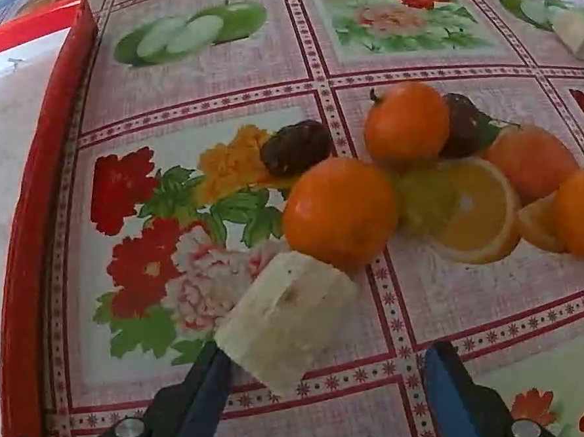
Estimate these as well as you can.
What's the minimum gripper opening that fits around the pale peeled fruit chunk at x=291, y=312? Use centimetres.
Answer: 3.5 centimeters.
